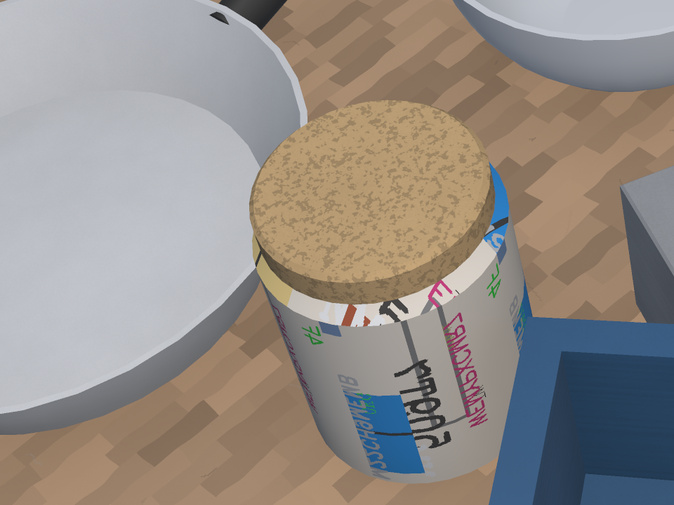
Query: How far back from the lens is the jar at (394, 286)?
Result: About 0.559 m.
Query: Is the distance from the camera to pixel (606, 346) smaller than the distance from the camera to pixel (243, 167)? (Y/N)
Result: Y.
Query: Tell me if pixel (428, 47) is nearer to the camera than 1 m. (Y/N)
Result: Y.
